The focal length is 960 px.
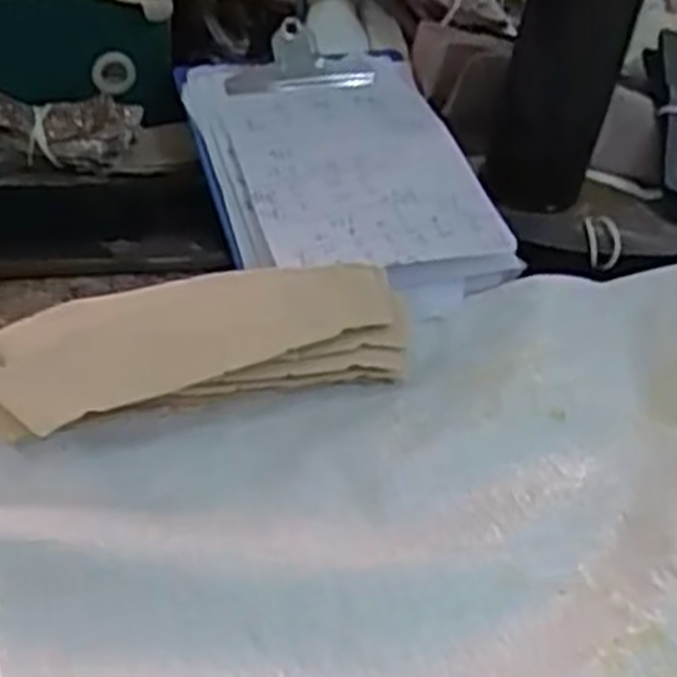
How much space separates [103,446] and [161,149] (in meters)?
0.242

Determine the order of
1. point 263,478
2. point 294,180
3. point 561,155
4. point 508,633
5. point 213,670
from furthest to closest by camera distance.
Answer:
1. point 561,155
2. point 294,180
3. point 263,478
4. point 508,633
5. point 213,670

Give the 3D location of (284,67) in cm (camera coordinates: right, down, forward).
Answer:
(-3.4, -16.6, 61.8)

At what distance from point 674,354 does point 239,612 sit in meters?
0.277

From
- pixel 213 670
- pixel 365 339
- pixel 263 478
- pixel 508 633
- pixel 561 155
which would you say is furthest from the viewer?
pixel 561 155

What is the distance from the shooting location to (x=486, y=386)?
1.546 ft

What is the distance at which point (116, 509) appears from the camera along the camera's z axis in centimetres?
37.6

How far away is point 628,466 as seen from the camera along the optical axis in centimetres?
44.4

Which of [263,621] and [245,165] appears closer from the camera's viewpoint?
[263,621]

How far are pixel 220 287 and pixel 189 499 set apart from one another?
112 millimetres

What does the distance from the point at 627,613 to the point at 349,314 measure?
0.184 metres

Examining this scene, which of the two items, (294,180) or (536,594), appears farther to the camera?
(294,180)

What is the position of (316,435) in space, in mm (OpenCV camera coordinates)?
(-10, 44, 431)

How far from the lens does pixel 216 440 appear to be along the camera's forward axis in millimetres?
422

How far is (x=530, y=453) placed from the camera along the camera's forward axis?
43.9cm

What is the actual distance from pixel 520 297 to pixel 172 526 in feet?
0.780

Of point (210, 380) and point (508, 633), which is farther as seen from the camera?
point (210, 380)

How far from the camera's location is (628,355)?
50.0 cm

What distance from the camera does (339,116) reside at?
1.959 ft

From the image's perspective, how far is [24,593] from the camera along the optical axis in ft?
1.075

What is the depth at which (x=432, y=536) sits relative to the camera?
15.38 inches

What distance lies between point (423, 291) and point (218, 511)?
0.180 metres

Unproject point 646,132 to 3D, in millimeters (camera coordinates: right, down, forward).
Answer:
(210, -138, 683)
